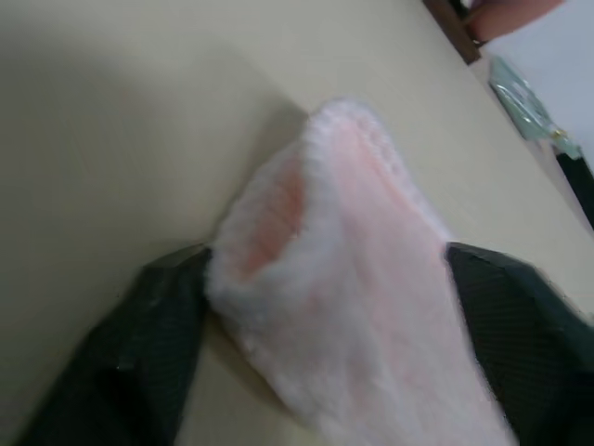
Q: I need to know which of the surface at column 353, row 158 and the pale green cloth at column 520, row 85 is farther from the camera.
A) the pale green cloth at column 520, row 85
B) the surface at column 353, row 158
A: A) the pale green cloth at column 520, row 85
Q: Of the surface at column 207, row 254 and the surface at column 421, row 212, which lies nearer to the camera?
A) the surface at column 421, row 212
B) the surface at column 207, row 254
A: B) the surface at column 207, row 254
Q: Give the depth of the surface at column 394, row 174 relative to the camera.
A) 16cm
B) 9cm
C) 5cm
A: A) 16cm
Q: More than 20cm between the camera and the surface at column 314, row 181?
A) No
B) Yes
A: A) No
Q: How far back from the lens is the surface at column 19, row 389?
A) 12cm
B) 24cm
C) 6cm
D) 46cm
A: C) 6cm
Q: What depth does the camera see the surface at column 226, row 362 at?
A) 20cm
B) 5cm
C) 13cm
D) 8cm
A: D) 8cm
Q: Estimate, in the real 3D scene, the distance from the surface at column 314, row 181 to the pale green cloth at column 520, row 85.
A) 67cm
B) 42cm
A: A) 67cm
